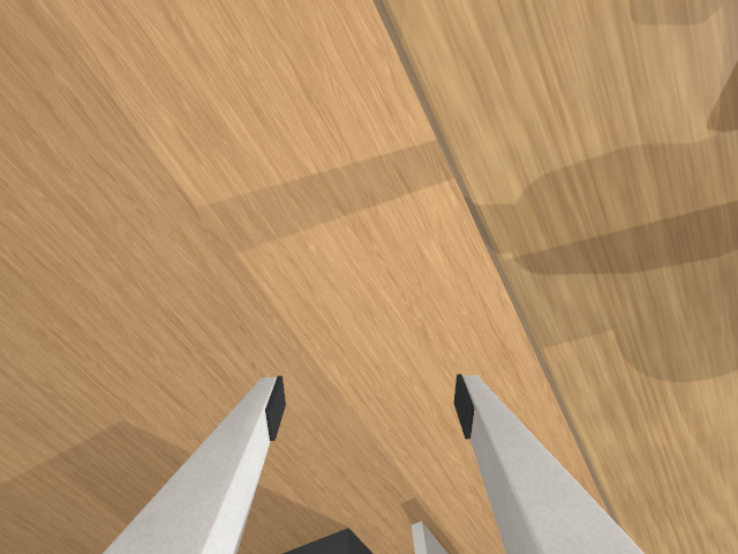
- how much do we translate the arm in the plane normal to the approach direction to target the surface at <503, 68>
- 70 millimetres right; 122 millimetres up
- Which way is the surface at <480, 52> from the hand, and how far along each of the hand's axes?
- 57 millimetres right; 129 millimetres up; 103 millimetres forward
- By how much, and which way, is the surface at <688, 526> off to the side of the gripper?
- 308 millimetres right
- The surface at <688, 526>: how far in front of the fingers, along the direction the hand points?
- ~115 millimetres
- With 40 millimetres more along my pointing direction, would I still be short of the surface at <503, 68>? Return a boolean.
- true
